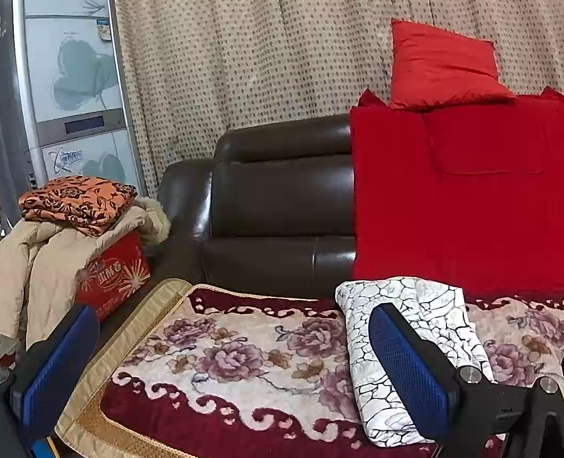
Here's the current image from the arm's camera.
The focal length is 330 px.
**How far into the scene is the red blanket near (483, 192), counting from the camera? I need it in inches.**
Approximately 30.5 inches.

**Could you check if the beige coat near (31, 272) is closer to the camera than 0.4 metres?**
no

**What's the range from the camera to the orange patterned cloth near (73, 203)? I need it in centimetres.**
I'd estimate 62.0 centimetres.

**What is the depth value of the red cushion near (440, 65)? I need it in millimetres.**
869 millimetres, roughly.

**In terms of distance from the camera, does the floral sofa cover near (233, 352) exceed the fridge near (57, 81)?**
no

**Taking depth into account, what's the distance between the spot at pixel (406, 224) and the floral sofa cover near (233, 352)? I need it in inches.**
Best guess: 21.5 inches.

